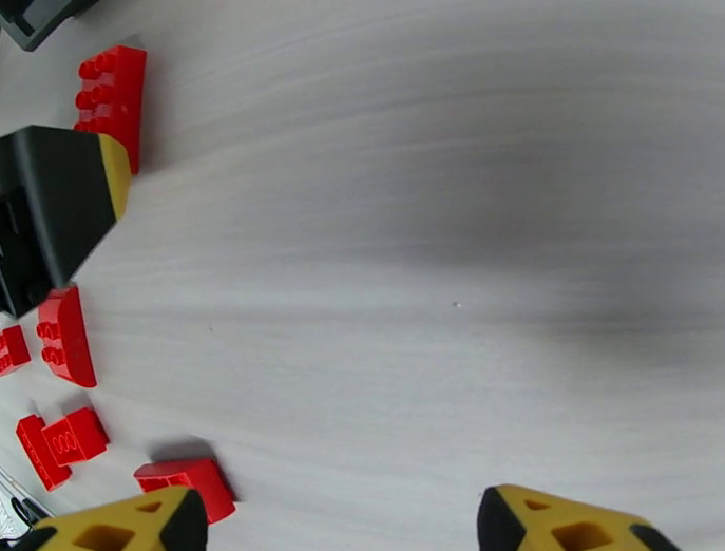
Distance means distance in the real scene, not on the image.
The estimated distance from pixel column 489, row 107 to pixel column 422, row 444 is 117 mm.
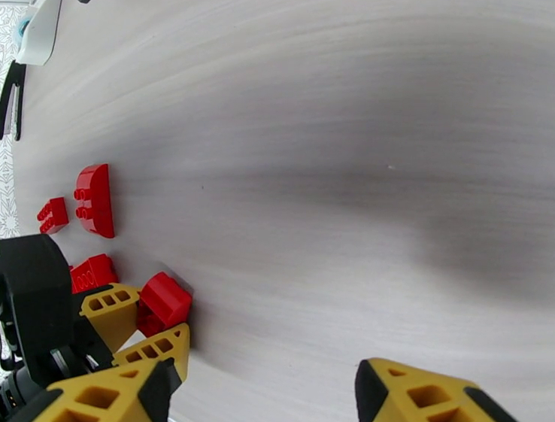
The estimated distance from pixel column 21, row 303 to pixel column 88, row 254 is 212 mm.
